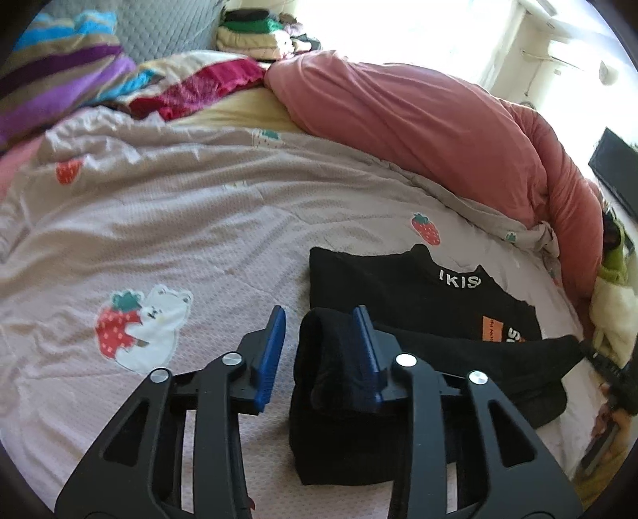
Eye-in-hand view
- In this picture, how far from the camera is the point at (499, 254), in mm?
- Roughly 414 mm
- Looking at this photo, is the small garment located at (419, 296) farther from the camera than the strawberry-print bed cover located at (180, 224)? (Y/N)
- Y
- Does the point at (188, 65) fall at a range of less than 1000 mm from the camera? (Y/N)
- Y
